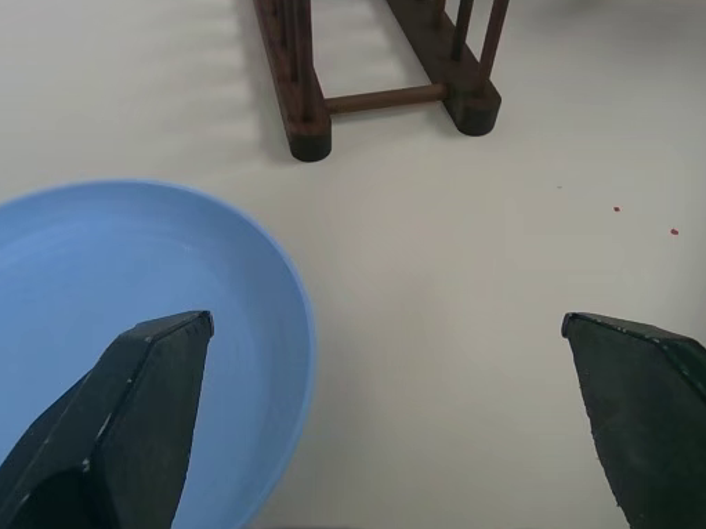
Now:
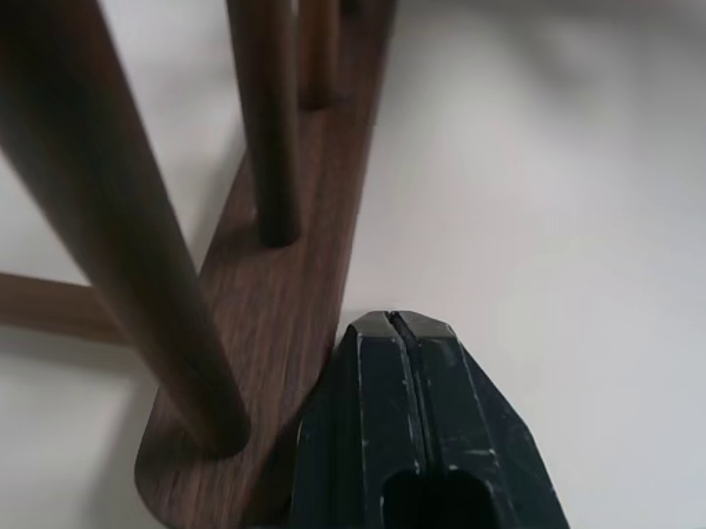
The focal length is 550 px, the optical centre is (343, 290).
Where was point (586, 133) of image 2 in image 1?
out of view
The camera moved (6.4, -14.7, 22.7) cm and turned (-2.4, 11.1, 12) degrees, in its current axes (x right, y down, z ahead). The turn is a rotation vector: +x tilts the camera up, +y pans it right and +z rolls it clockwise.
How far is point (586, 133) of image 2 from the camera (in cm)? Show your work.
In image 1: out of view, so can't triangulate
Depth ≈ 14.2 cm
